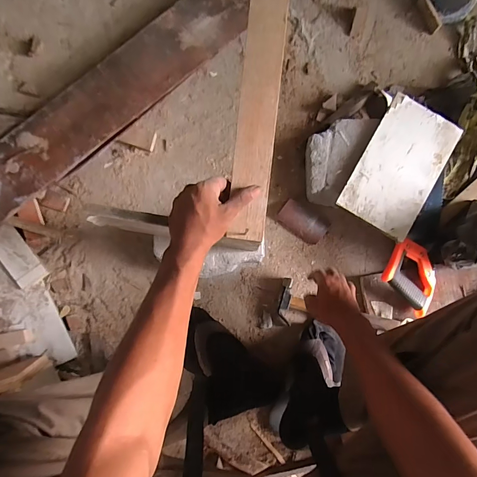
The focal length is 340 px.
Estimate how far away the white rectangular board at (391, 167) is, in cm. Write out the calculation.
Edges: (432, 111), (369, 225)
Physical span ≈ 24.7 cm
Span in pixels = sqrt((432 - 369)^2 + (225 - 111)^2) = 130 px
Distance = focal length * physical span / span in pixels = 340 * 24.7 / 130 = 64.6 cm
